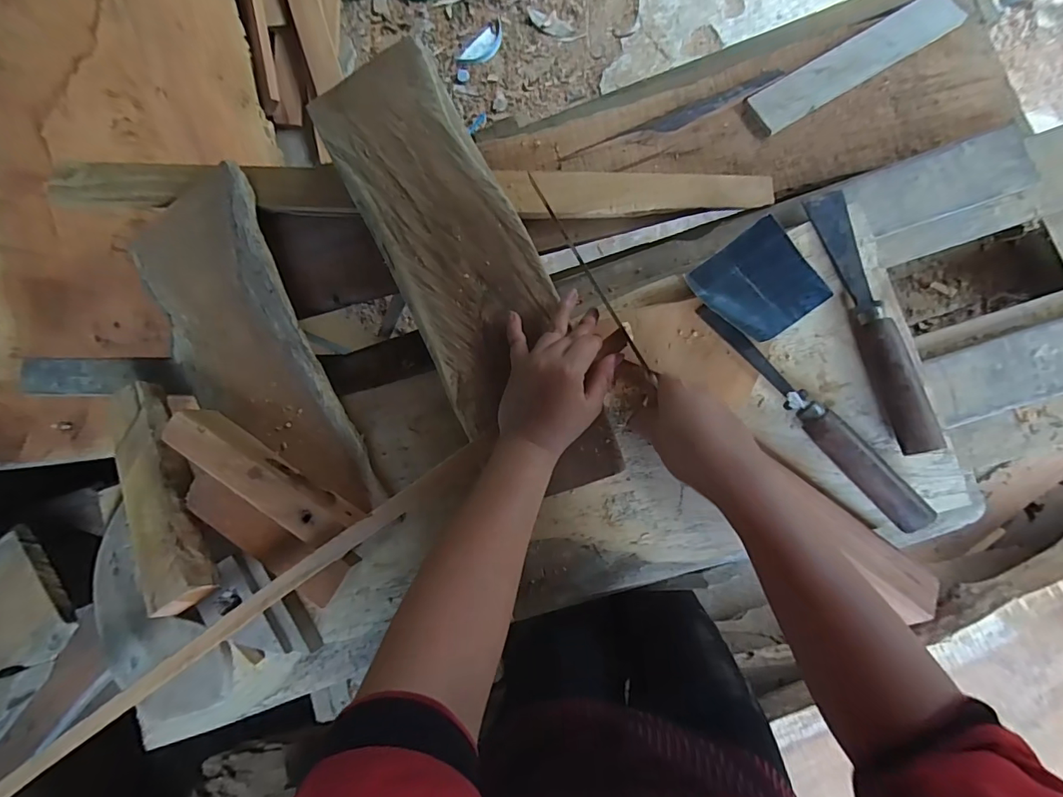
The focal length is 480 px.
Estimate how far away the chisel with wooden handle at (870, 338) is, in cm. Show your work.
Endpoints: (826, 193), (924, 453)
True size ≈ 25.4 cm
Size in pixels = sqrt((924 - 826)^2 + (453 - 193)^2) = 278 px
Distance from the camera = focal length * true size / size in pixels = 480 * 25.4 / 278 = 43.9 cm
